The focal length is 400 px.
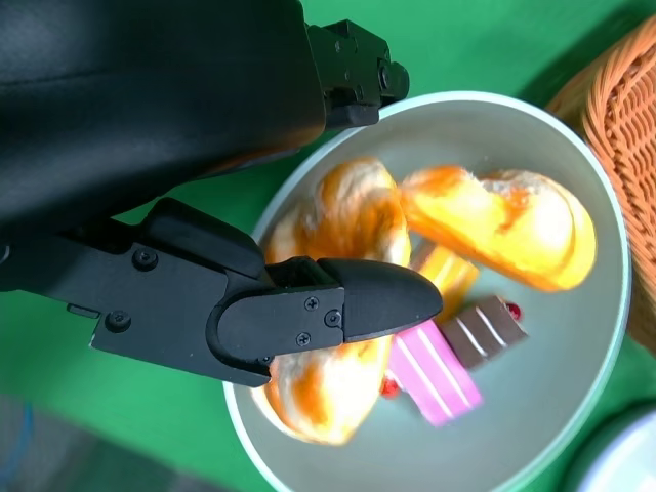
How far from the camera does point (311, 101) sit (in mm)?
93

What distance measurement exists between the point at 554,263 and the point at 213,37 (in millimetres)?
153

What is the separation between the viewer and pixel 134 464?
0.344m

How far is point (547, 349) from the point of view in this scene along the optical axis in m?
0.230

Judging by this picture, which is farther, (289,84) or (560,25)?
(560,25)

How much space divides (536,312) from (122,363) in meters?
0.243

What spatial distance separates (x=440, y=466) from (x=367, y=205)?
15.3 centimetres

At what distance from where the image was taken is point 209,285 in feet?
0.327

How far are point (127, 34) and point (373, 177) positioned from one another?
114mm

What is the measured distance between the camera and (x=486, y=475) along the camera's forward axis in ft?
0.694

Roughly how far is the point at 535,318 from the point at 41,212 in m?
0.245

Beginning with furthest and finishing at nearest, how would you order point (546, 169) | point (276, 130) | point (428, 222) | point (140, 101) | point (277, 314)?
point (546, 169) → point (428, 222) → point (277, 314) → point (276, 130) → point (140, 101)

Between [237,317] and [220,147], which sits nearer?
[220,147]

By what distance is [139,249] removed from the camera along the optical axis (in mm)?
92

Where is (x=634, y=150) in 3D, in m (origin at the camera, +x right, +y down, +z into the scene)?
(0.146, -0.047, 0.195)

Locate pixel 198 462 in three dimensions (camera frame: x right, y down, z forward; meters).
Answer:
(-0.088, 0.138, 0.256)

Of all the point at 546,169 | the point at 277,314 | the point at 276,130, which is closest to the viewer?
the point at 276,130

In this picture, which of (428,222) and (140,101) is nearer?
(140,101)

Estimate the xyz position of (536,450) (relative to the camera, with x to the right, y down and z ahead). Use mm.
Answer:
(105, 107, 210)

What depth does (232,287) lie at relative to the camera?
104 millimetres

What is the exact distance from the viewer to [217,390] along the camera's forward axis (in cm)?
25.0

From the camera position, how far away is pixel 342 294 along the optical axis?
11.4 centimetres

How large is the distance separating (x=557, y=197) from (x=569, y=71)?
0.520 ft
